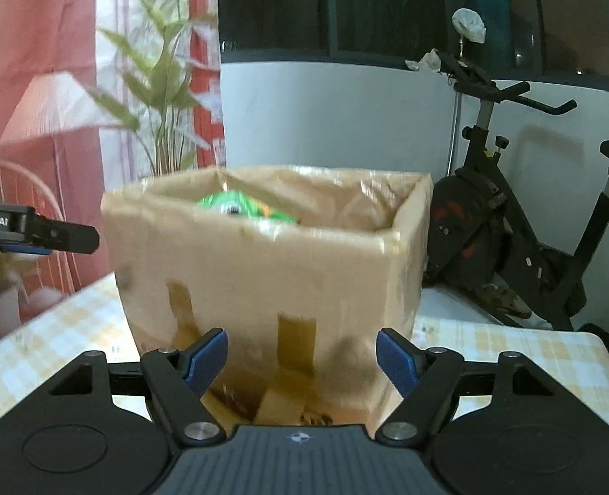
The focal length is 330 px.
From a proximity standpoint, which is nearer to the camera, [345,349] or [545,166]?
[345,349]

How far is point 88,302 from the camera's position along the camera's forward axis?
506 millimetres

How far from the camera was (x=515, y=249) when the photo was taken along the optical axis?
103.5cm

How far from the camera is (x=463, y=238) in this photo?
1232 millimetres

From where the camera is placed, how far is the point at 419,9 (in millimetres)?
1330

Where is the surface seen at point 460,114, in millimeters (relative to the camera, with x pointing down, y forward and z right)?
(-654, 1445, 770)

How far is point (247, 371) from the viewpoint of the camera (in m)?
0.258

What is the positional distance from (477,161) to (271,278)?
1182 millimetres

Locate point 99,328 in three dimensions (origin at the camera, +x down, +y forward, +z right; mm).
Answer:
(124, 439, -315)

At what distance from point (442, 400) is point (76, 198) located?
68.8 centimetres

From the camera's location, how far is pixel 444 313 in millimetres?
1288

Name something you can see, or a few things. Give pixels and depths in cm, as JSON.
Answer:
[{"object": "checked tabletop", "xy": [518, 337], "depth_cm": 40.2}, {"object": "cardboard box", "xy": [267, 268], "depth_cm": 20.7}]

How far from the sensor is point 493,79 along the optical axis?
4.056ft

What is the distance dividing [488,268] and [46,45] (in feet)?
4.854

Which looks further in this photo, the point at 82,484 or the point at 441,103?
the point at 441,103

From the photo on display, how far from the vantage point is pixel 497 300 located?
4.095 ft

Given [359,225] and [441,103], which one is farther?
[441,103]

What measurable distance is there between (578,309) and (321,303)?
1.092m
